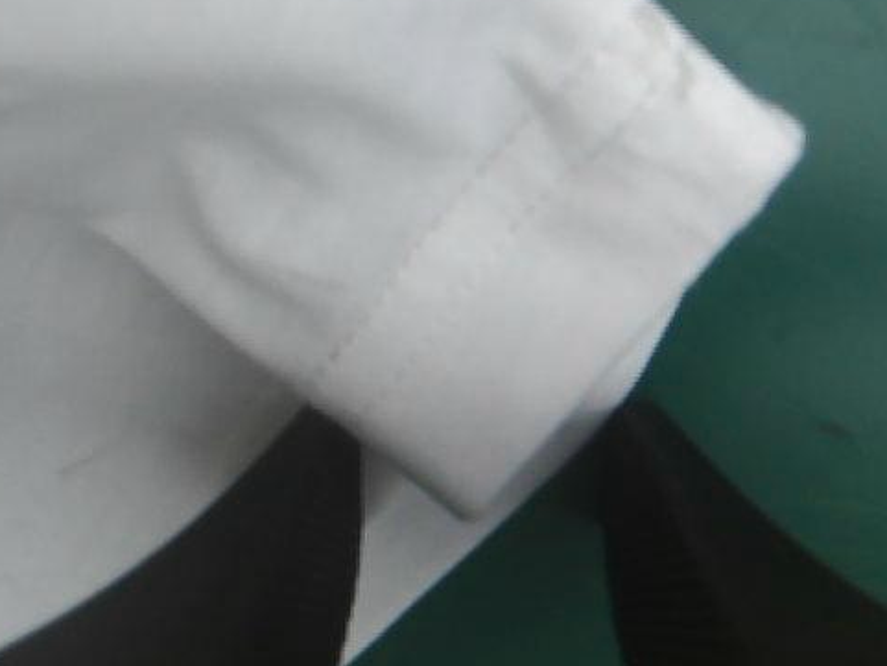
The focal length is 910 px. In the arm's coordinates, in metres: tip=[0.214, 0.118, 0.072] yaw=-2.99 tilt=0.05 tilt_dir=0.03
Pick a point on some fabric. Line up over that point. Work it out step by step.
Fabric: at (260, 133)
Spot straight below the gripper: (484, 464)
Offset right in the image ~ -0.022 m
Offset up in the image ~ 0.050 m
Image right, in the arm's axes = (cos(yaw), sin(yaw)) = (cos(-2.99), sin(-2.99)) = (-0.989, -0.151)
Image up, in the arm's axes = (-sin(yaw), cos(yaw)) = (0.151, -0.989)
Move = offset right * image right + offset up * image up = -0.022 * (-0.989, -0.151) + 0.050 * (0.151, -0.989) = (0.029, -0.046) m
Target = tip + move = (0.214, 0.118) + (0.029, -0.046) = (0.243, 0.072) m
Distance to move = sqrt(0.029**2 + (-0.046)**2) = 0.054 m
Already lined up (within 0.02 m)? 0.054 >= 0.02, so no
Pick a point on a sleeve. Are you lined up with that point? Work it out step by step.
Sleeve: at (354, 93)
Spot straight below the gripper: (484, 464)
Offset right in the image ~ -0.012 m
Offset up in the image ~ 0.054 m
Image right, in the arm's axes = (cos(yaw), sin(yaw)) = (cos(-2.99), sin(-2.99)) = (-0.989, -0.151)
Image up, in the arm's axes = (-sin(yaw), cos(yaw)) = (0.151, -0.989)
Move = offset right * image right + offset up * image up = -0.012 * (-0.989, -0.151) + 0.054 * (0.151, -0.989) = (0.020, -0.052) m
Target = tip + move = (0.214, 0.118) + (0.020, -0.052) = (0.234, 0.066) m
Distance to move = sqrt(0.020**2 + (-0.052)**2) = 0.056 m
Lined up (within 0.02 m)? 0.056 >= 0.02, so no
